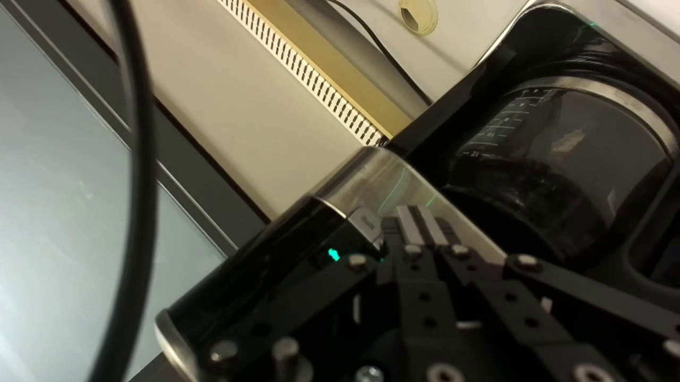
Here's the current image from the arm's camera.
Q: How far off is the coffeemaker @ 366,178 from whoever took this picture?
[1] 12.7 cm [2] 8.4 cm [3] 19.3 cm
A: [3]
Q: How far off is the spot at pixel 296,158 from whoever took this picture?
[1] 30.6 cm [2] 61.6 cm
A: [2]
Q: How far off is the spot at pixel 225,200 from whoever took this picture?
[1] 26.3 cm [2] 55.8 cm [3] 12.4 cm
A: [2]
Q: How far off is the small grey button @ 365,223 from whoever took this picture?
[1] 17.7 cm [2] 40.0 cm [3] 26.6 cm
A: [1]
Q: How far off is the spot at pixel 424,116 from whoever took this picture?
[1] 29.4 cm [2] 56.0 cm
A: [1]
